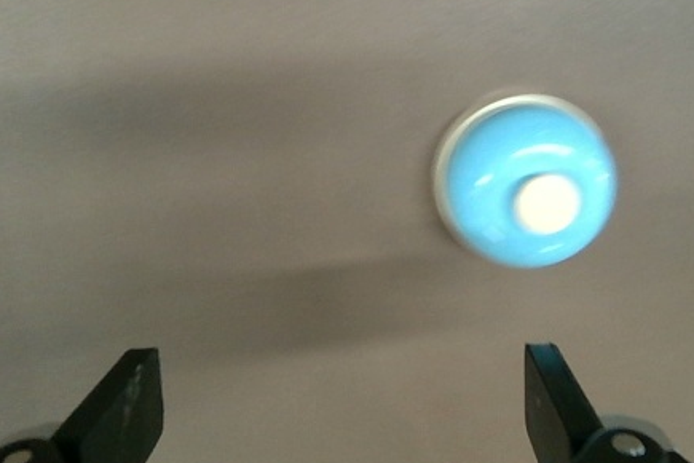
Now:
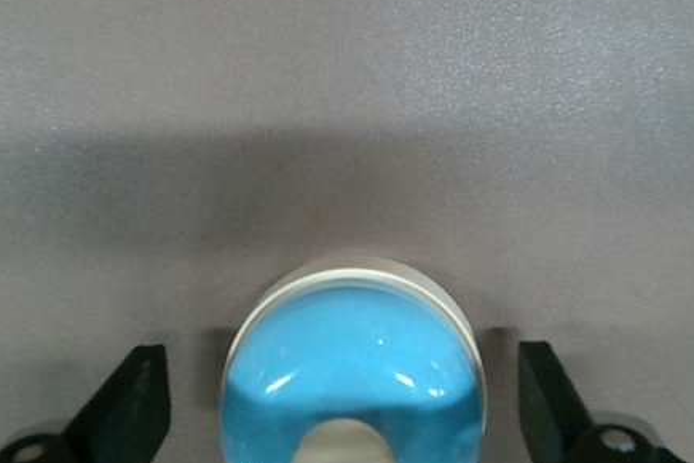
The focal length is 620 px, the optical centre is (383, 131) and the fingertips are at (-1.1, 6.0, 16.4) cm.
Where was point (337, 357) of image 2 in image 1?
[528, 147]
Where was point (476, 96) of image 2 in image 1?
out of view
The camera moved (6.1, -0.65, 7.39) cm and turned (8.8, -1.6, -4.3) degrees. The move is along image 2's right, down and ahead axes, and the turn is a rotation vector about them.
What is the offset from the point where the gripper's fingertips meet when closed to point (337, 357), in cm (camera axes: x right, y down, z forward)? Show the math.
Same point in image 1: (528, 147)
Lens distortion: small
With the camera's turn undone = (528, 147) rotated by (-8.8, 1.6, 4.3) degrees = (544, 256)
Disparity in x = 544 − 337 = 207 px
Pixels from centre = 544 − 383 = 161 px
Depth = (focal length × move right − pixels from centre × move ahead) ÷ disparity = (620 × 6.1 − 161 × 7.39) ÷ 207 = (3782 − 1189.79) ÷ 207 = 2592.21 ÷ 207 = 12.5 cm
Right of the camera = (x − centre x) × depth ÷ focal length = (337 − 383) × 12.5 ÷ 620 = -0.9 cm
Down from the camera = (y − centre y) × depth ÷ focal length = (357 − 131) × 12.5 ÷ 620 = 4.6 cm
From the fingertips = (right, down, depth) − fingertips = (-0.9, 4.6, 12.5) − (-1.1, 6.0, 16.4) = (0.2, -1.4, -3.9) cm
Would closing now pinch that exact spot? no
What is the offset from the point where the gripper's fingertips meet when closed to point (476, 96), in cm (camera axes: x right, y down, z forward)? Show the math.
Same point in image 1: out of view, so can't triangulate
Depth by eye ≈ 15.6 cm
Right of the camera = (x − centre x) × depth ÷ focal length = (476 − 383) × 15.6 ÷ 620 = 2.3 cm
Down from the camera = (y − centre y) × depth ÷ focal length = (96 − 131) × 15.6 ÷ 620 = -0.9 cm
From the fingertips = (right, down, depth) − fingertips = (2.3, -0.9, 15.6) − (-1.1, 6.0, 16.4) = (3.4, -6.9, -0.8) cm
Would closing now pinch that exact spot? no
